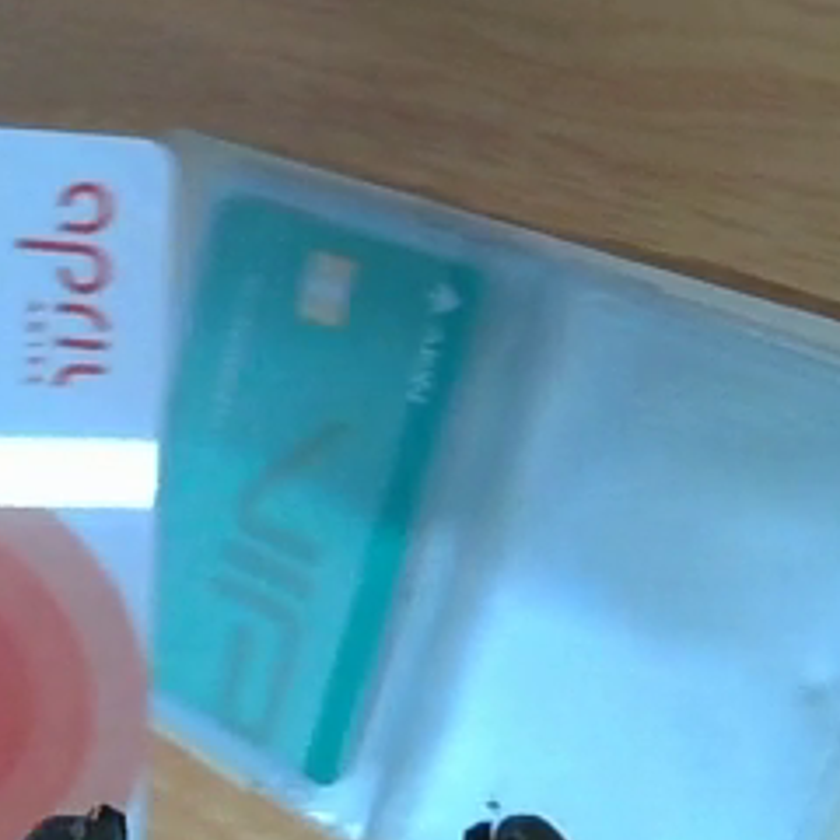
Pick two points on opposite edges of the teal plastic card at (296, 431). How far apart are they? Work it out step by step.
Physical span ≈ 8.5 cm
Opposite edges: (214, 724), (353, 233)
Apparent span = sqrt((353 - 214)^2 + (724 - 233)^2) = 510 px
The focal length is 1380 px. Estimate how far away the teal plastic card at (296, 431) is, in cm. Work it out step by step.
Distance = focal length * physical span / apparent span = 1380 * 8.5 / 510 = 23.0 cm
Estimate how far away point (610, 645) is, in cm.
19.2
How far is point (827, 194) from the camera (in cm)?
18.1
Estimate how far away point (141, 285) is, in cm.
12.9
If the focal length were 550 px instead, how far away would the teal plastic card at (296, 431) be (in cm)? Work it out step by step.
Distance = focal length * physical span / apparent span = 550 * 8.5 / 510 = 9.2 cm
